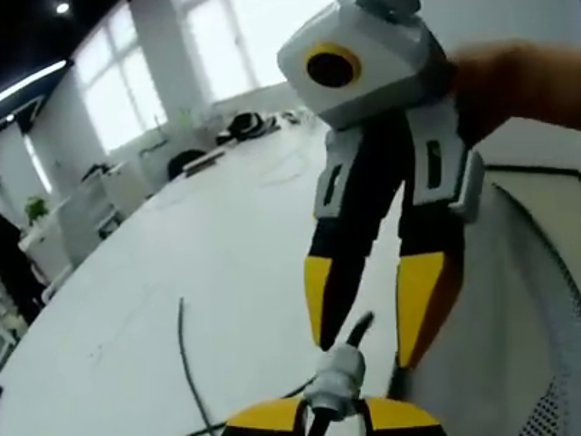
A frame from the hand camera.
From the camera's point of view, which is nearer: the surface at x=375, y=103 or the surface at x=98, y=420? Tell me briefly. The surface at x=375, y=103 is closer.
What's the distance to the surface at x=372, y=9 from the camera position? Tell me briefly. 11.4 cm, roughly.
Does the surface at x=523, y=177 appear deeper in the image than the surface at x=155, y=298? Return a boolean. True
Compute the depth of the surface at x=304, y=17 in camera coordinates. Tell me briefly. I'd say 200.5 cm.
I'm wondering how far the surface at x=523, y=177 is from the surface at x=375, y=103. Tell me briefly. Around 241.8 cm.
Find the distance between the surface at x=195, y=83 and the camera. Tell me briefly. Approximately 265.2 cm.
